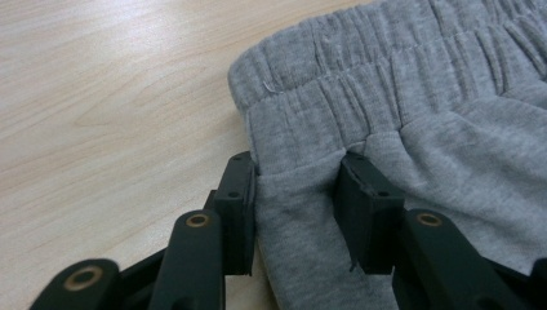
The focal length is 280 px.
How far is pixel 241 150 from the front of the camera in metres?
0.123

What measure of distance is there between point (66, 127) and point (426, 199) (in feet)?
0.479

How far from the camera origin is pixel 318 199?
0.284 ft

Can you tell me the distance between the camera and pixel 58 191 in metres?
0.113

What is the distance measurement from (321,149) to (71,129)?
112 millimetres

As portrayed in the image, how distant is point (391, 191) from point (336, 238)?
2.6 cm

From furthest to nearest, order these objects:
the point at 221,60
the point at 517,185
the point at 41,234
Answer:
the point at 221,60, the point at 41,234, the point at 517,185

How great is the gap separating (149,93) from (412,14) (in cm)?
11.4

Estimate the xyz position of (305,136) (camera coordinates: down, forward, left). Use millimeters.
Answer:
(-6, 84, -9)

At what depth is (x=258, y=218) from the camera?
0.084 meters

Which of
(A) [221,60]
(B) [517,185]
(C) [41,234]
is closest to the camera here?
(B) [517,185]

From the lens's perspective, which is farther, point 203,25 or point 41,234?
point 203,25

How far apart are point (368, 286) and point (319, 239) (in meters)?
0.019

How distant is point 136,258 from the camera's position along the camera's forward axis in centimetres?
10.4

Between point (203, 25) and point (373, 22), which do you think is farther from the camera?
point (203, 25)

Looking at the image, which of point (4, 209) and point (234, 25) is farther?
point (234, 25)

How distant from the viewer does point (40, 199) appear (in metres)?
0.111

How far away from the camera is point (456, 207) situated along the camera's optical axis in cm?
8.1

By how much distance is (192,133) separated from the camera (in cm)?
12.5

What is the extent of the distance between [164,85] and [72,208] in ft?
0.215

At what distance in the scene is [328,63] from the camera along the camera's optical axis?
0.087 metres

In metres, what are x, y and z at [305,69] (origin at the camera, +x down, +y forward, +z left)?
(-0.027, 0.087, -0.010)

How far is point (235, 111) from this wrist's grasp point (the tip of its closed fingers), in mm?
42

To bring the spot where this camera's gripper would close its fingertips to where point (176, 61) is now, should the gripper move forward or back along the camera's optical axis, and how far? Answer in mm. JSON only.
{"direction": "forward", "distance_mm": 27}

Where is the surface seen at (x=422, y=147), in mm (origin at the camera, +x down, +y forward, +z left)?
(-2, 84, -45)

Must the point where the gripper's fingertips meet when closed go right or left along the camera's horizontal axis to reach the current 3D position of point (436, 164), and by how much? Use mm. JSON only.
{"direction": "right", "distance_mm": 39}

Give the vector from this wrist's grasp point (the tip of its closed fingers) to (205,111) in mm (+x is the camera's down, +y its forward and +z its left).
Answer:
(-28, 16, 41)
